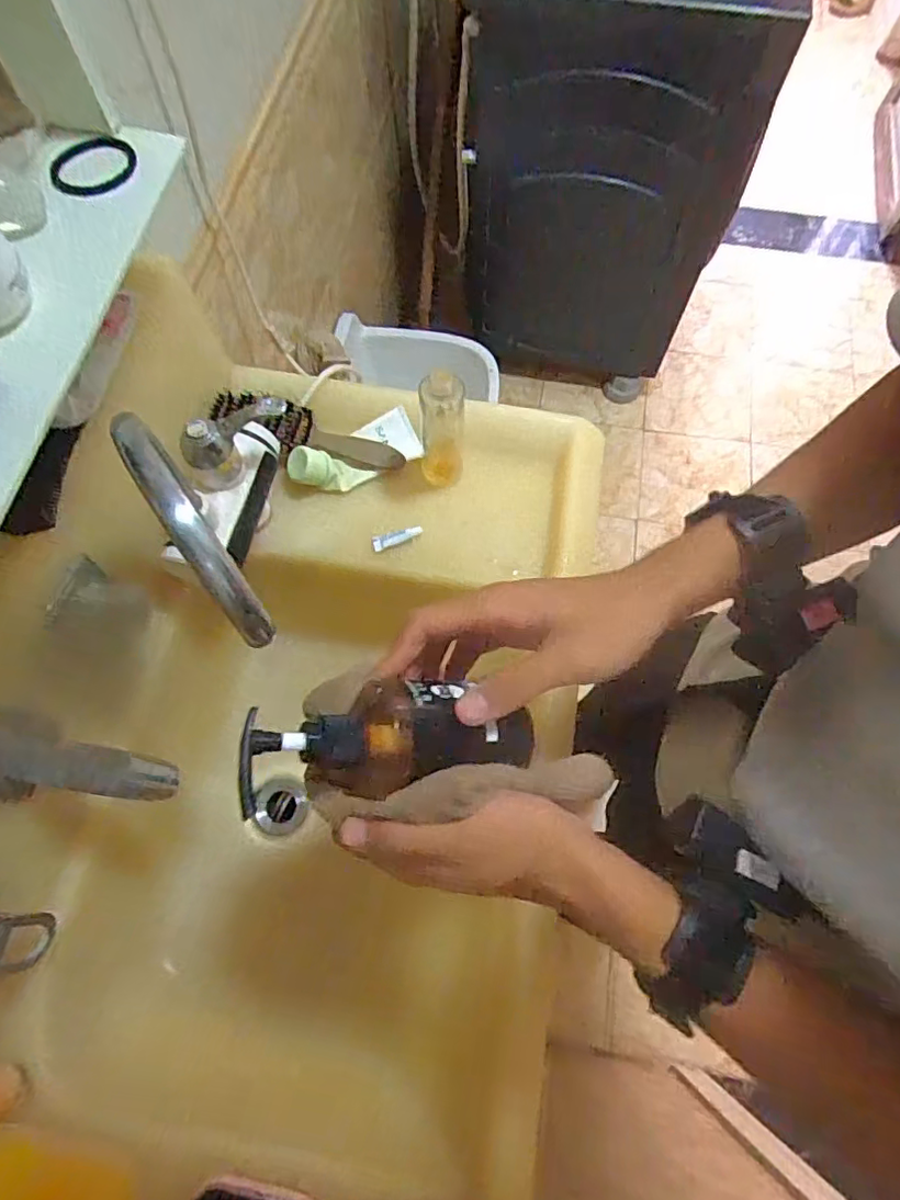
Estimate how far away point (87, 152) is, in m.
0.448
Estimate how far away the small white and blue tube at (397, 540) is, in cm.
65.4
